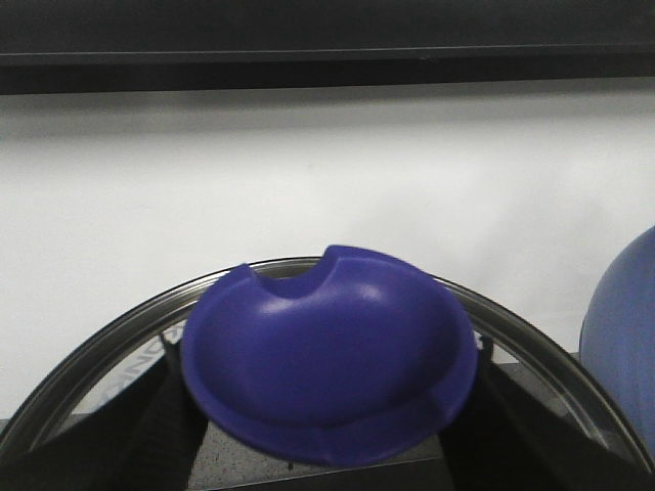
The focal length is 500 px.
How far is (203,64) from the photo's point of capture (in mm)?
302

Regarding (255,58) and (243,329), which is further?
(255,58)

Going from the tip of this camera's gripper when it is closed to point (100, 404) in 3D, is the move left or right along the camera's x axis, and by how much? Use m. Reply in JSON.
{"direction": "left", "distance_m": 0.035}

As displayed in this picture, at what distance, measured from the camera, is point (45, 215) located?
378mm

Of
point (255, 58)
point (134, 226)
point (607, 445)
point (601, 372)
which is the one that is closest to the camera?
point (607, 445)

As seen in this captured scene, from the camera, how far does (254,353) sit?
0.10 m

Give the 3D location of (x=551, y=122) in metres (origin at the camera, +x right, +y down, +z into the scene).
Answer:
(0.184, -0.085, 0.419)

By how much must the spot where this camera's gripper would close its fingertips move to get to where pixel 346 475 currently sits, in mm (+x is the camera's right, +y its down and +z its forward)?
(15, 173, 304)

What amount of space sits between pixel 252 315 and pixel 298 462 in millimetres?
33

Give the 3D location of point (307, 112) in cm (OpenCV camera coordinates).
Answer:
(-1.5, -8.5, 37.8)

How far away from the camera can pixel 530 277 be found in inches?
19.26

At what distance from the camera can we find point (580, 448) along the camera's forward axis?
0.240 feet

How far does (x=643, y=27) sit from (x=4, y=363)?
557 millimetres

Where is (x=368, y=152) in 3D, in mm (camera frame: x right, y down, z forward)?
(32, -58, 401)

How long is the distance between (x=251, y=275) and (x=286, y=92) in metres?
0.28

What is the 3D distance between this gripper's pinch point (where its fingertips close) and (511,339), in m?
0.09

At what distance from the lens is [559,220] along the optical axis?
0.46 m

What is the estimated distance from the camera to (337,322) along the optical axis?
11.1 centimetres

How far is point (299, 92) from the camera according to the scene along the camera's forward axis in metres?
0.37

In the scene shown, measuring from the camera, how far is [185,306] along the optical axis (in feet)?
0.58

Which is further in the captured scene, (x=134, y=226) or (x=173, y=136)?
(x=134, y=226)

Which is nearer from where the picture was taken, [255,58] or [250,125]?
[255,58]

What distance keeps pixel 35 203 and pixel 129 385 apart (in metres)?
0.34

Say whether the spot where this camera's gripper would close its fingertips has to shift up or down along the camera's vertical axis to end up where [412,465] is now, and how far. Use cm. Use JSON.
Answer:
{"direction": "down", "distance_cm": 16.9}

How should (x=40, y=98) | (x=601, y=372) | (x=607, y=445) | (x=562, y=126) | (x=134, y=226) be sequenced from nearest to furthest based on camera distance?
(x=607, y=445) → (x=601, y=372) → (x=40, y=98) → (x=134, y=226) → (x=562, y=126)

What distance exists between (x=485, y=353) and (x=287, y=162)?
304 millimetres

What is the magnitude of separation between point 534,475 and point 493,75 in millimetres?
299
